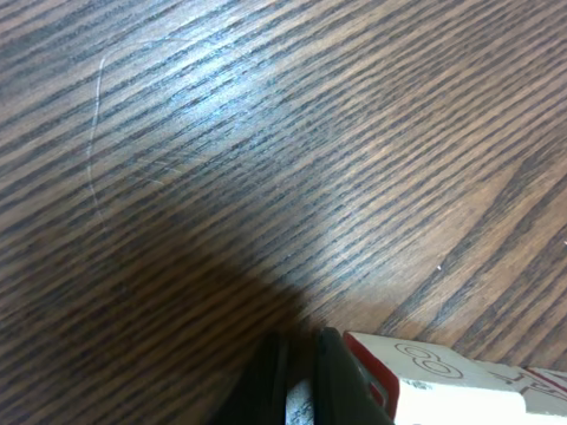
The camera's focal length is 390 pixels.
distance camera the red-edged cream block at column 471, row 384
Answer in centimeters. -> 7.7
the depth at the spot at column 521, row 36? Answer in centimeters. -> 10.6
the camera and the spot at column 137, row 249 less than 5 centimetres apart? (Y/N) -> N
